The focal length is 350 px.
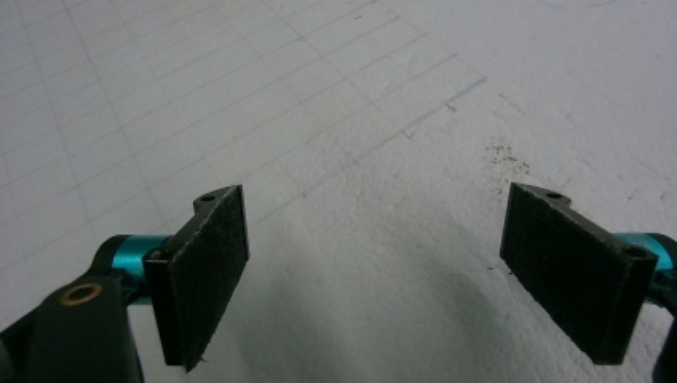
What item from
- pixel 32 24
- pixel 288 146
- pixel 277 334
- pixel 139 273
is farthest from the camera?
pixel 32 24

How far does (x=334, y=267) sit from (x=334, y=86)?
3.27 inches

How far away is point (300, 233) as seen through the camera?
120mm

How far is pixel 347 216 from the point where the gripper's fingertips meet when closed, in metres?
0.012

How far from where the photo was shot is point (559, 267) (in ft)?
0.248

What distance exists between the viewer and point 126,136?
15.1 centimetres

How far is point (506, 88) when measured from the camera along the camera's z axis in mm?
147

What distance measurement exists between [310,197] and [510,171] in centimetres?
7.4

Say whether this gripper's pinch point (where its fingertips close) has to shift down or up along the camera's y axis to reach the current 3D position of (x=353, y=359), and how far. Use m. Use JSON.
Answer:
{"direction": "down", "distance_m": 0.042}

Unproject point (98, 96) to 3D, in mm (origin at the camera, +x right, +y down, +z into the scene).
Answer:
(-115, -45, 165)

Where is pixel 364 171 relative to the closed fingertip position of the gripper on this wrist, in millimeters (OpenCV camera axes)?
(1, -14, 19)

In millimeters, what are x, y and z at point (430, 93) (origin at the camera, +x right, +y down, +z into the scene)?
(40, -42, 149)

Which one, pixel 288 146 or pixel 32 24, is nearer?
pixel 288 146

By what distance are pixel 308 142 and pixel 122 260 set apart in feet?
0.278

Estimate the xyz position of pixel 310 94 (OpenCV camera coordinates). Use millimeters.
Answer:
(-12, -43, 155)

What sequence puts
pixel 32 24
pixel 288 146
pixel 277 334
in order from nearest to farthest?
pixel 277 334
pixel 288 146
pixel 32 24

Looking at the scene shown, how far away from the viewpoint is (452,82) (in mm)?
152

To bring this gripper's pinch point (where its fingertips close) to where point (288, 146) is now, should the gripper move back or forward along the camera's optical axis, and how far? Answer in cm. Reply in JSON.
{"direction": "forward", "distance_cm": 2.8}

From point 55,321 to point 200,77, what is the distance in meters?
0.139

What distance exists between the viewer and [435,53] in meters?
0.162

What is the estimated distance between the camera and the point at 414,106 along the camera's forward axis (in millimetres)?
146

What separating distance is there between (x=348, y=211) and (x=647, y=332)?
0.093 metres

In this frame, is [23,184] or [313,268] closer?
[313,268]

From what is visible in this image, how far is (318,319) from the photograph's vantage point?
4.15 inches

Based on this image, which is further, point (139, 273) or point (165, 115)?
point (165, 115)

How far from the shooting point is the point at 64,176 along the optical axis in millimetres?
142

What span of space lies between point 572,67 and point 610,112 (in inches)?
1.07
